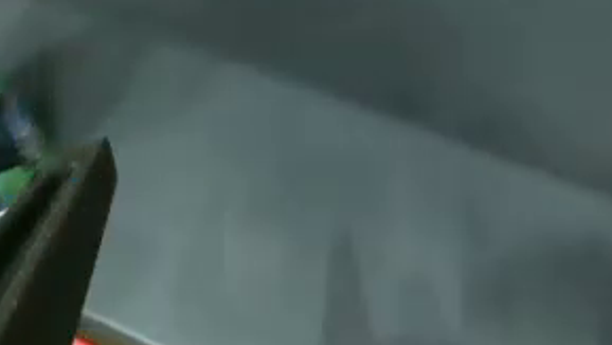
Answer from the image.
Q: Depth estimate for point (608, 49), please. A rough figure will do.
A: 34 centimetres
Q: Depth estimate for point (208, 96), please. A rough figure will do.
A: 36 centimetres
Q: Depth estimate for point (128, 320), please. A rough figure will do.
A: 31 centimetres
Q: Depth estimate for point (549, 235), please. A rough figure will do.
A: 30 centimetres
